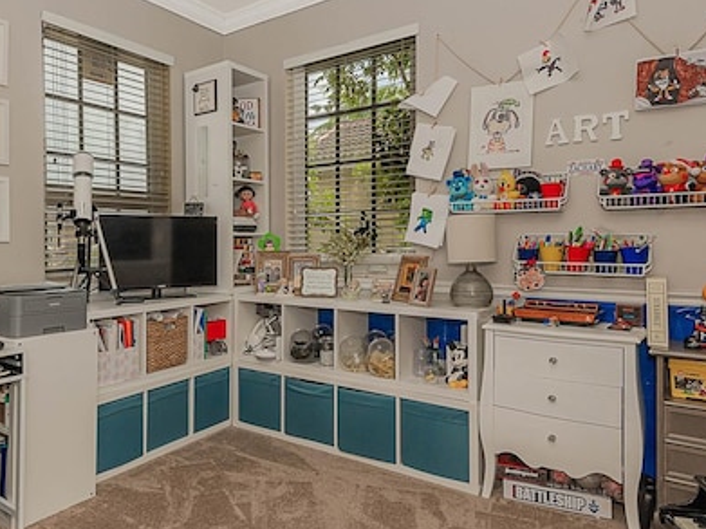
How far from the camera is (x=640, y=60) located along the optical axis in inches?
105

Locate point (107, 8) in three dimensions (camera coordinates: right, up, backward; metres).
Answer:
(-1.42, 1.48, -3.01)

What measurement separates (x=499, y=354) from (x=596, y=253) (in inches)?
25.8

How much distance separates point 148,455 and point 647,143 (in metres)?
2.80

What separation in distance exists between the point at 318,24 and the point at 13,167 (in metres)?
2.02

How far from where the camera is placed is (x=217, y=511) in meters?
2.38

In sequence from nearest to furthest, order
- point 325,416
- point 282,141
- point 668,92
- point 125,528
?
point 125,528 < point 668,92 < point 325,416 < point 282,141

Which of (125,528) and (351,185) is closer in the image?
(125,528)

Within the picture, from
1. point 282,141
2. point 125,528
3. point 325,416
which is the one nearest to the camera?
point 125,528

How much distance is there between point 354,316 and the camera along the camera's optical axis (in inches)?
126

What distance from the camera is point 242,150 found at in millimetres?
3756

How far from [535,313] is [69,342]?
2054 mm

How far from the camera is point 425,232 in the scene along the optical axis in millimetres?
3149

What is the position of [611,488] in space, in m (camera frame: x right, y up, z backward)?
(1.05, -0.93, -2.58)

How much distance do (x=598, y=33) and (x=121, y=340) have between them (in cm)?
272

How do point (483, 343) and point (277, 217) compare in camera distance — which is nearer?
point (483, 343)

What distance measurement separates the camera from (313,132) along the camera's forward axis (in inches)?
142

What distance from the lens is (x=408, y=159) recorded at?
3233 mm

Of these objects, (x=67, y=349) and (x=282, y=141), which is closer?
(x=67, y=349)

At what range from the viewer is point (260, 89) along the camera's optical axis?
366 centimetres

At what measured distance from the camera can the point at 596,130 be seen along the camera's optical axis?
277cm

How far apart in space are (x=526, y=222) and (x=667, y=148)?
2.13ft

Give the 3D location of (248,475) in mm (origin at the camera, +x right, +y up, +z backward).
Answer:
(-519, -1022, -2734)
